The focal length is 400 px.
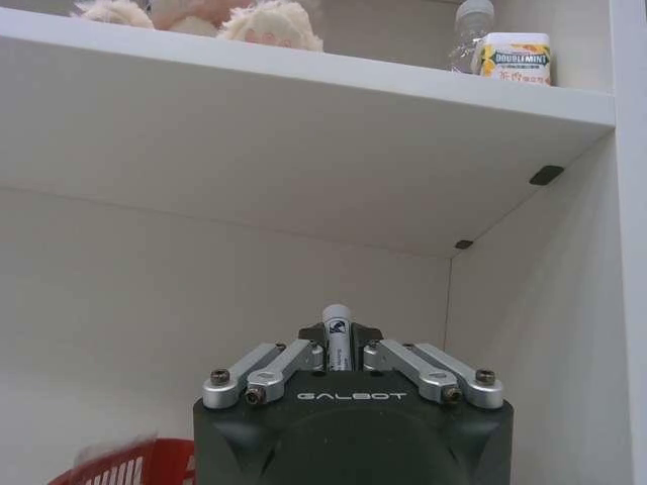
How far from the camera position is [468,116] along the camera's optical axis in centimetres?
19.3

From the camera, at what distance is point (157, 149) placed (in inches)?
11.14

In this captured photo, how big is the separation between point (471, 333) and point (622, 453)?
0.172 metres

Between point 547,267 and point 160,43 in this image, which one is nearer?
point 160,43

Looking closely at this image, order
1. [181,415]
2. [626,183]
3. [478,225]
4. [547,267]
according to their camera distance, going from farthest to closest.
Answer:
[181,415] → [478,225] → [547,267] → [626,183]

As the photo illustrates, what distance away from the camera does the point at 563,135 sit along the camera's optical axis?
194 mm

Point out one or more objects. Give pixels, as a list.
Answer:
- white labelled marker [336,334]

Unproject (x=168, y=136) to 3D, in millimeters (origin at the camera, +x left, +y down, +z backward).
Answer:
(101, -73, -264)

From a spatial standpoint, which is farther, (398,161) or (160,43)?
(398,161)

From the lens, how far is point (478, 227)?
1.045 ft

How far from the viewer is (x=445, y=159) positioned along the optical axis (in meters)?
0.233

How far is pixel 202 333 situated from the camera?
15.25 inches

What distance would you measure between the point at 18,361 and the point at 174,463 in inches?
7.42

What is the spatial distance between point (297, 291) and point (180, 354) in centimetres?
12.8

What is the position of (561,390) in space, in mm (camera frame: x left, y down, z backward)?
(-118, 70, -190)

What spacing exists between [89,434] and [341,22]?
53.3 cm

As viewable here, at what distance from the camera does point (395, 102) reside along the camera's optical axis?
19.3cm

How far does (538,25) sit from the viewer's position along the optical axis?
28.6cm
